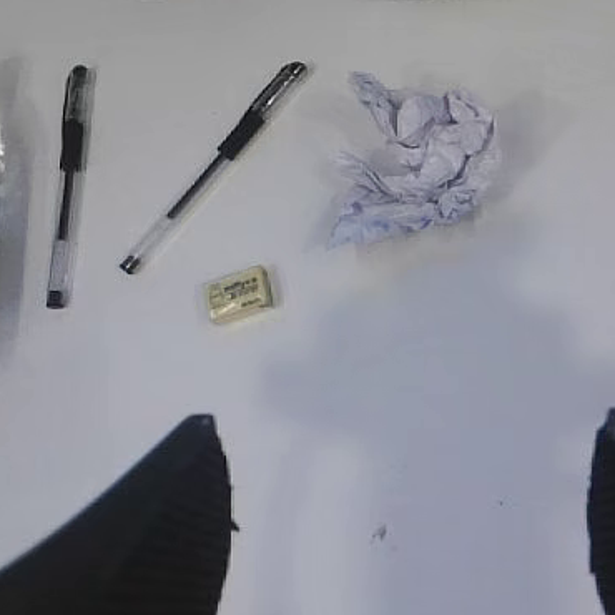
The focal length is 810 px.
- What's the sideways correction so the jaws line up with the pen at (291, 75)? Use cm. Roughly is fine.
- 6 centimetres to the left
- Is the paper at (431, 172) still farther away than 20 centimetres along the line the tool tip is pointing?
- Yes
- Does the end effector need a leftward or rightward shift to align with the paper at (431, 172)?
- Right
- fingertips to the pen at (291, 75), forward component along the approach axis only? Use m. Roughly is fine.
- 0.36 metres
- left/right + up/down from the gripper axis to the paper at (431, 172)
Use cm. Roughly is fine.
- 2 centimetres to the right, 5 centimetres down
